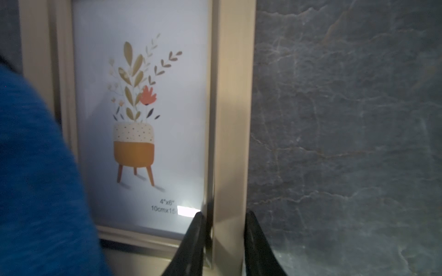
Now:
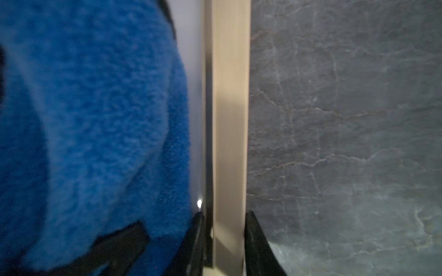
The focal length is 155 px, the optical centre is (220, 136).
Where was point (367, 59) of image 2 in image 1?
[344, 104]
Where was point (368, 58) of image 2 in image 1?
[346, 103]
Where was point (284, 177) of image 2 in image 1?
[272, 212]
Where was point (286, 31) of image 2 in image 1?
[269, 77]
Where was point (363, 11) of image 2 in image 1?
[338, 61]
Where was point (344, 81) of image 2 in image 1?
[324, 123]
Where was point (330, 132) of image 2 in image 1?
[313, 170]
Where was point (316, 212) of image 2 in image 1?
[303, 247]
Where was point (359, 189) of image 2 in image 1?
[344, 225]
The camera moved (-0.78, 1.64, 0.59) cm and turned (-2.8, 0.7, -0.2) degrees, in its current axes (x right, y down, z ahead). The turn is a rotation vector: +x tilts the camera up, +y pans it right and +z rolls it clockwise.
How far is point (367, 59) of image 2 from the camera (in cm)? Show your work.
In image 1: (344, 104)
Lens distortion: small, but non-square pixels can throw off triangulation
Depth by eye ≈ 7.9 cm
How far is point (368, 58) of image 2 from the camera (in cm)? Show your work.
In image 1: (346, 103)
Lens distortion: small, but non-square pixels can throw off triangulation
Depth by eye ≈ 7.9 cm
